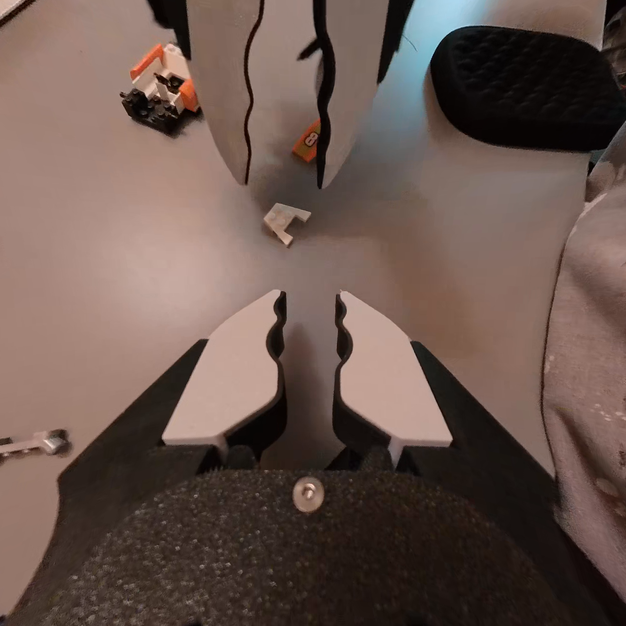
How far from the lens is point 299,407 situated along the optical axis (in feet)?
0.501

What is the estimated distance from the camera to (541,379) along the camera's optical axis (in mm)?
177

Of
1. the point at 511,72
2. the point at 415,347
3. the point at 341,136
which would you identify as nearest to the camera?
the point at 415,347

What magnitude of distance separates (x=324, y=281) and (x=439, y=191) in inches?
4.94

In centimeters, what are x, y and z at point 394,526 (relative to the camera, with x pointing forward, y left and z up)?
(4.5, -1.4, -3.7)

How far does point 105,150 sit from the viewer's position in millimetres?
183

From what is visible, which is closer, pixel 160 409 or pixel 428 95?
pixel 160 409

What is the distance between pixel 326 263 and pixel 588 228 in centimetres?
18.9

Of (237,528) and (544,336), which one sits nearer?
(237,528)

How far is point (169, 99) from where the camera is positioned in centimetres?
19.5

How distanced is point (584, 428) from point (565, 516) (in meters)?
0.053

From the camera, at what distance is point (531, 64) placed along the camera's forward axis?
0.782ft

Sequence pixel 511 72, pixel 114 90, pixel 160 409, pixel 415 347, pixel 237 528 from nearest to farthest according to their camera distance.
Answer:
pixel 237 528, pixel 160 409, pixel 415 347, pixel 114 90, pixel 511 72

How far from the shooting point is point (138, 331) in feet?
0.502

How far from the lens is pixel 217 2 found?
0.096 metres

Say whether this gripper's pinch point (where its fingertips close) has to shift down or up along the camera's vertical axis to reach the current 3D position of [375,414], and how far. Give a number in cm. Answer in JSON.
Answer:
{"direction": "down", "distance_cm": 3.6}

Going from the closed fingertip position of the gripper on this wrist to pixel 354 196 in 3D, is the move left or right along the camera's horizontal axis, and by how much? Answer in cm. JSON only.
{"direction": "right", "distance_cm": 3.3}

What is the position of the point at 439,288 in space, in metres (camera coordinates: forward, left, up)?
(0.186, -0.090, 0.017)

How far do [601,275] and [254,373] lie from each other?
219 mm

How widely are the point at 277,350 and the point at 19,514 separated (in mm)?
149

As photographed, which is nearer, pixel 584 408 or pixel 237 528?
pixel 237 528

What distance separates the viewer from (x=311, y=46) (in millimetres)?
238

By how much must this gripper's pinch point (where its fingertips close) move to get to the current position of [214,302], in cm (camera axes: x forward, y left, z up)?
(2.0, 6.0, -0.2)

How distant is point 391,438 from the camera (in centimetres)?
6.3

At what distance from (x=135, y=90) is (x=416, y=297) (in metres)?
0.245

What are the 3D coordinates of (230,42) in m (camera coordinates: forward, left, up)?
(0.105, 0.033, 0.108)

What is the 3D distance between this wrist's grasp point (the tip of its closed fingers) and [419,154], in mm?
170
